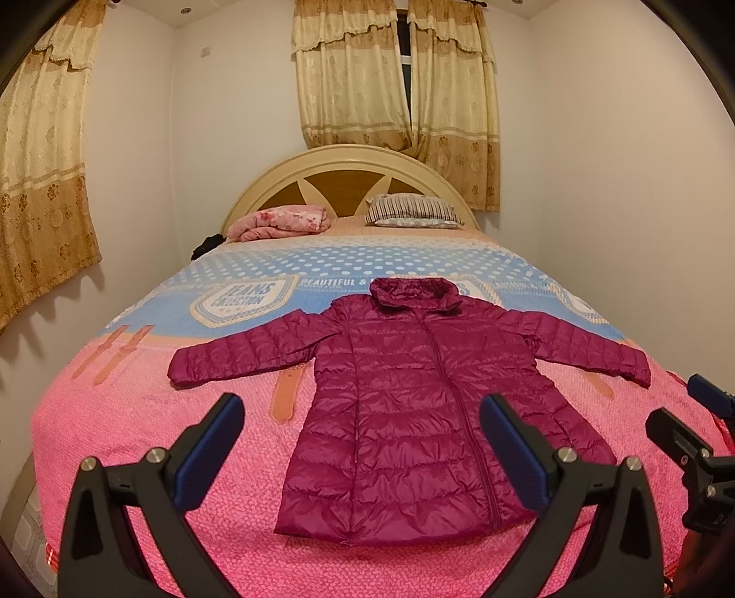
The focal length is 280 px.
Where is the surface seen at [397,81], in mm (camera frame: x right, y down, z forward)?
(252, -1545, 1384)

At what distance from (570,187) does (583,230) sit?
0.990ft

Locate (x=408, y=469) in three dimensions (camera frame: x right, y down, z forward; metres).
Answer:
(0.055, 0.174, 0.278)

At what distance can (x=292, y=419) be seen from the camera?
1.210 feet

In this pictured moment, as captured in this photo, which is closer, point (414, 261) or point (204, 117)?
point (414, 261)

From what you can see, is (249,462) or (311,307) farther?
(311,307)

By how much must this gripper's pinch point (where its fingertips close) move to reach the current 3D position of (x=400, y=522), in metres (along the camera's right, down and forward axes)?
(0.041, 0.170, 0.088)

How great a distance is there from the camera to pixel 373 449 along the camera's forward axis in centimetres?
30.9

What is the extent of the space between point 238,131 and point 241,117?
0.108 meters

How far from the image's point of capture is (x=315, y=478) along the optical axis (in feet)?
0.865

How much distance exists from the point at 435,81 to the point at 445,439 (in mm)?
2085

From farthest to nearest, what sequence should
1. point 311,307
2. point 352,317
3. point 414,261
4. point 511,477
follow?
point 414,261
point 311,307
point 352,317
point 511,477

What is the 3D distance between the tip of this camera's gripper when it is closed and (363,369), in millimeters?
320

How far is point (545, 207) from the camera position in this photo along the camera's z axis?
64.59 inches

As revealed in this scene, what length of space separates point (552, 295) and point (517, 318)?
0.316 meters

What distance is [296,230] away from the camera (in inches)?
55.22

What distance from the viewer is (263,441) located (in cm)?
32.9

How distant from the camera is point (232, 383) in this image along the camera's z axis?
1.417ft

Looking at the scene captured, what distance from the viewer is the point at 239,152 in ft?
5.427

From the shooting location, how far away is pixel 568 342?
0.472 meters

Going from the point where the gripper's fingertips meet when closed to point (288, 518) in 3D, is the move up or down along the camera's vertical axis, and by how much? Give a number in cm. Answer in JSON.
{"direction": "down", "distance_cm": 16.5}

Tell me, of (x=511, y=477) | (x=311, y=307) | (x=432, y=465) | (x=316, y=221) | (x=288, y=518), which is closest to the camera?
(x=511, y=477)

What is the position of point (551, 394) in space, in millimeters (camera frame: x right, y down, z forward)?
(300, 126, 352)

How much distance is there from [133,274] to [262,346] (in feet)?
5.300

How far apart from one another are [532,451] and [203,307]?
2.630 feet

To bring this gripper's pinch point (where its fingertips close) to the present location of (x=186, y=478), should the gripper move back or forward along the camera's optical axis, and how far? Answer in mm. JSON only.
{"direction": "back", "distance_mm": 71}

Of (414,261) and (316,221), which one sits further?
(316,221)
